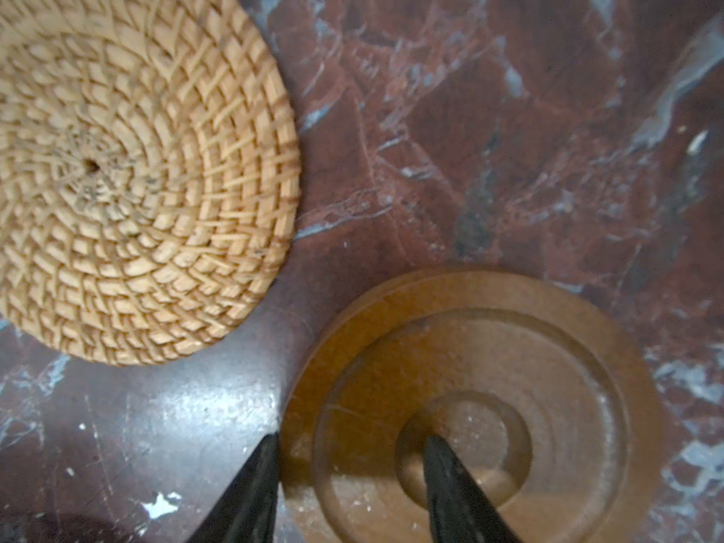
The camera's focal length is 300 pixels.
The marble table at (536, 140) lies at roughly 8.4cm from the camera.
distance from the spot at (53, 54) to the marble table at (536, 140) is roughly 12.5cm
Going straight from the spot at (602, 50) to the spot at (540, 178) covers 3.1cm.
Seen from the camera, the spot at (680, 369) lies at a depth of 9.7cm.
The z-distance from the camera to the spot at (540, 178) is 8.6cm.
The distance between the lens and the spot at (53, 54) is 7.3cm.
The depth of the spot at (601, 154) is 8.5cm.
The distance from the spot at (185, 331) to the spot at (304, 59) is 7.7cm.
